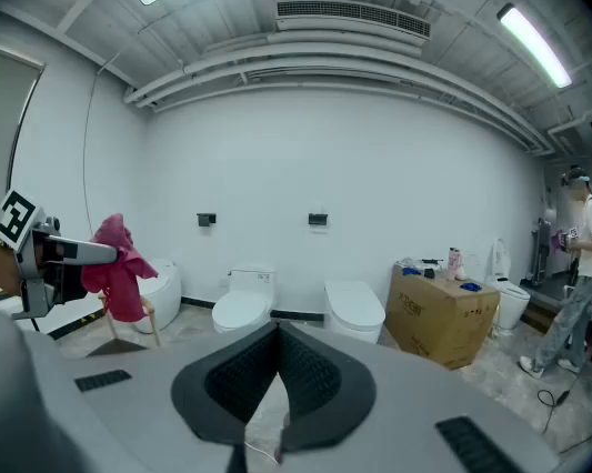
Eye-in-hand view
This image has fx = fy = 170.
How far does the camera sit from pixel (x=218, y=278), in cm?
Depth: 158.5 centimeters.
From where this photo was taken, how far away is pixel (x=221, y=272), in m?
1.577 meters.
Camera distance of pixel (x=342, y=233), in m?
Maybe 1.500 meters.
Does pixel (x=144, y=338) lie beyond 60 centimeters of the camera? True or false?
True.
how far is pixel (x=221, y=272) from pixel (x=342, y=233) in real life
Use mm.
They're about 1243 millimeters apart.
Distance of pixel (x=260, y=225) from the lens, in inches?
Looks like 59.9 inches.
